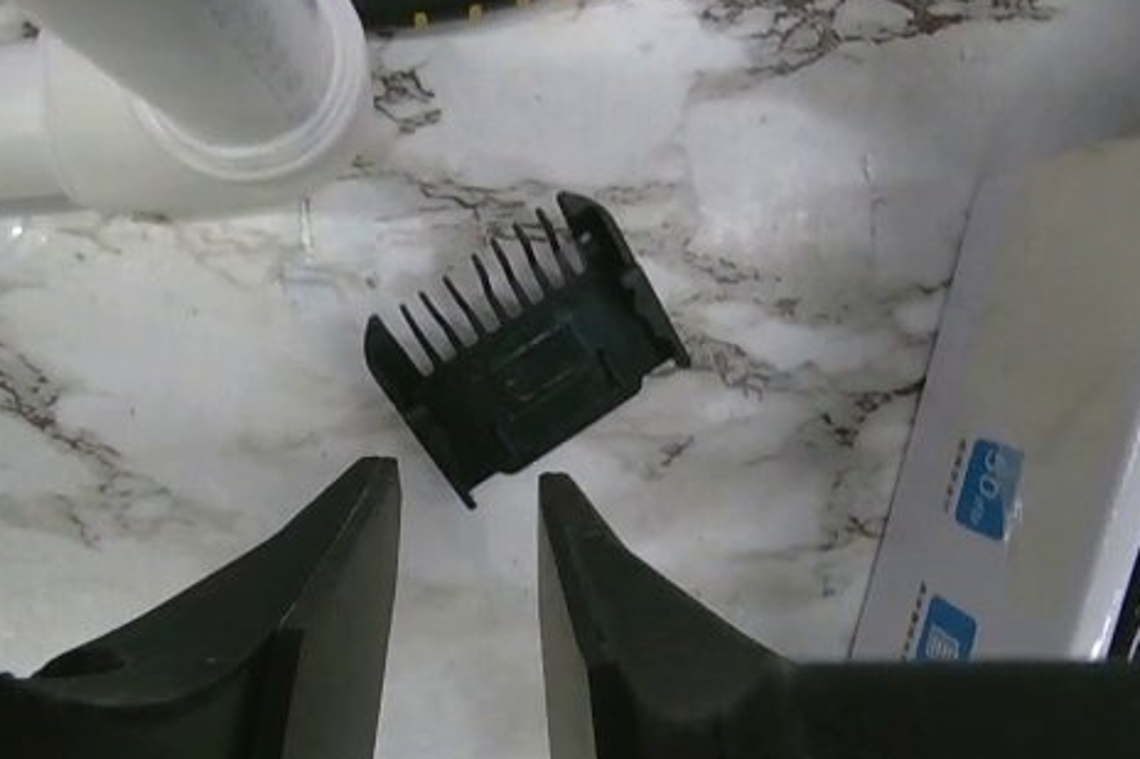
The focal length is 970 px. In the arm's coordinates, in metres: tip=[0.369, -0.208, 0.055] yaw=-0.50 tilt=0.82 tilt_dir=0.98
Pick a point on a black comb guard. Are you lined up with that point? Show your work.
Black comb guard: at (524, 347)
Where the gripper would land if lowered vertically: (450, 467)
Gap right in the picture ≈ 0.014 m
Gap up in the picture ≈ 0.021 m
Picture right, in the arm's axes = (cos(yaw), sin(yaw)) = (cos(-0.50), sin(-0.50)) = (0.878, -0.479)
Picture up, in the arm's axes = (-sin(yaw), cos(yaw)) = (0.479, 0.878)
Move = gap right × picture right + gap up × picture up = 0.014 × (0.878, -0.479) + 0.021 × (0.479, 0.878) = (0.022, 0.012) m
Goal = tip + move = (0.369, -0.208) + (0.022, 0.012) = (0.391, -0.196) m
Length of the move = √(0.022² + 0.012²) = 0.025 m
Lined up (within 0.02 m)? 0.025 ≥ 0.02, so no
